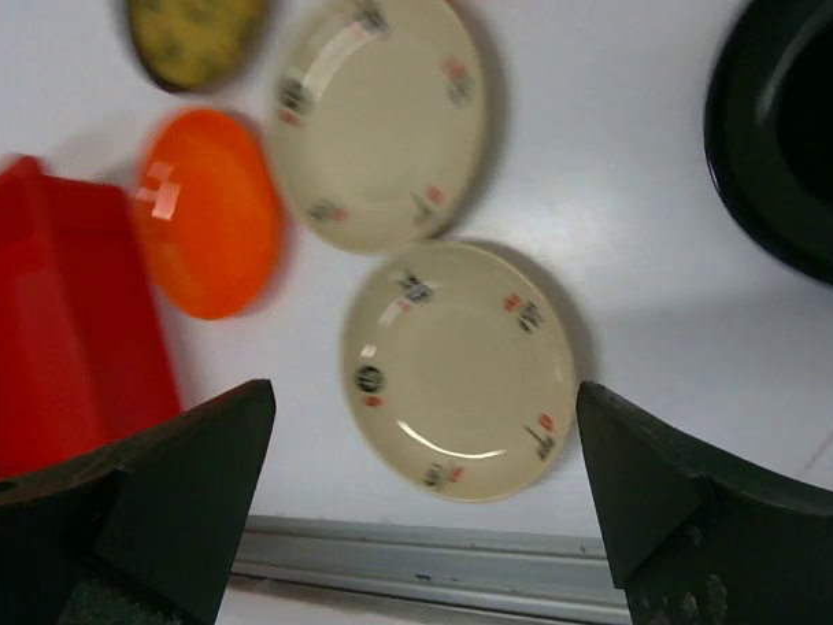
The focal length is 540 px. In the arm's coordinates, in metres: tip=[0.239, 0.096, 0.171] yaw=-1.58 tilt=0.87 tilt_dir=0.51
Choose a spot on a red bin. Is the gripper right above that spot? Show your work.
Red bin: at (82, 376)
Where the gripper would land: (588, 325)
Gap right in the picture ≈ -0.334 m
Gap up in the picture ≈ -0.050 m
Picture right, in the arm's axes = (cos(yaw), sin(yaw)) = (cos(-1.58), sin(-1.58)) = (-0.009, -1.000)
Picture up, in the arm's axes = (-sin(yaw), cos(yaw)) = (1.000, -0.009)
Move = gap right · picture right + gap up · picture up = -0.334 · (-0.009, -1.000) + (-0.050) · (1.000, -0.009) = (-0.047, 0.334) m
Goal = tip + move = (0.239, 0.096) + (-0.047, 0.334) = (0.192, 0.430) m
Distance to move = √((-0.047)² + 0.334²) = 0.337 m
Lined up (within 0.02 m)? 0.337 ≥ 0.02, so no
